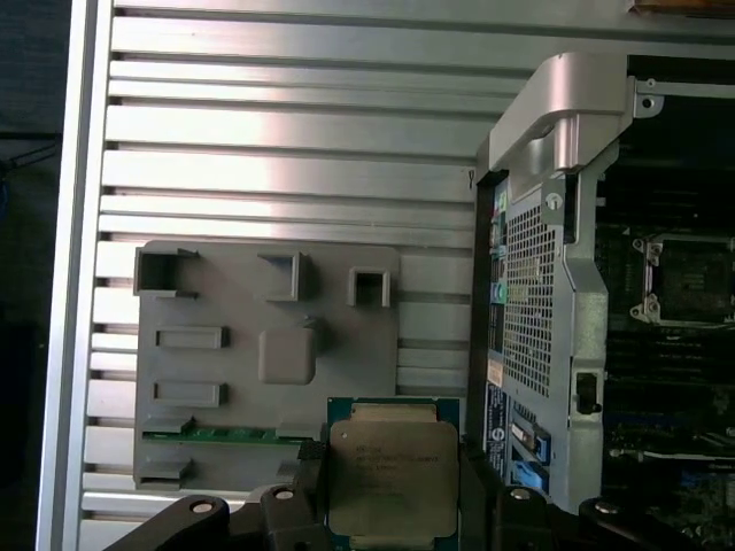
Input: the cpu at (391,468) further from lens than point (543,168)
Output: no
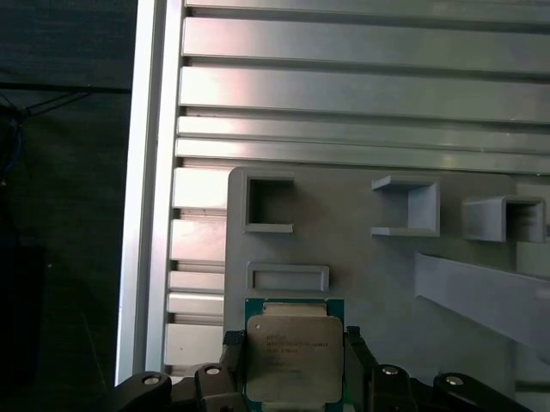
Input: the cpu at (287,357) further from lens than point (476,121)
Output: no
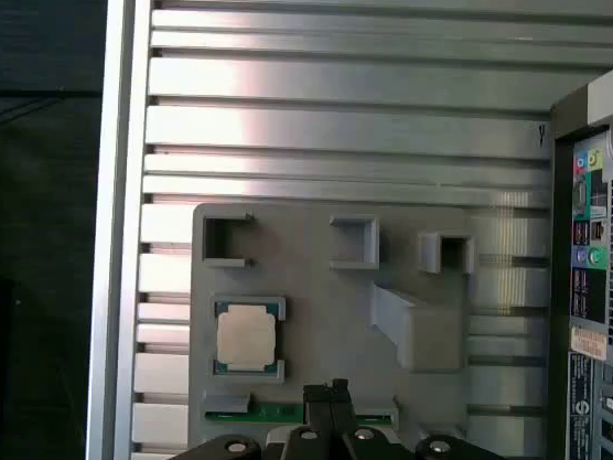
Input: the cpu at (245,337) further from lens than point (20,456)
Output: no
